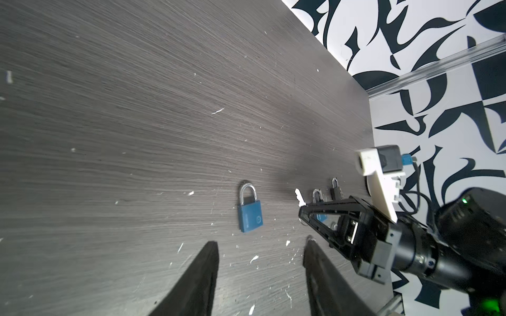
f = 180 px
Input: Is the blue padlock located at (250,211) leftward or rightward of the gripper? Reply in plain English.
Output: With respect to the fingers, the blue padlock located at (250,211) is located on the left.
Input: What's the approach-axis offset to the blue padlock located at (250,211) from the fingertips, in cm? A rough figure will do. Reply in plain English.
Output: Only counting the approach direction, the blue padlock located at (250,211) is forward of the fingertip plane by 13cm.
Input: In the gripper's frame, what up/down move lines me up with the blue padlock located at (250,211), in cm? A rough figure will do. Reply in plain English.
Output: For the arm to point straight at the blue padlock located at (250,211), its up/down shift in gripper coordinates is 10cm down.
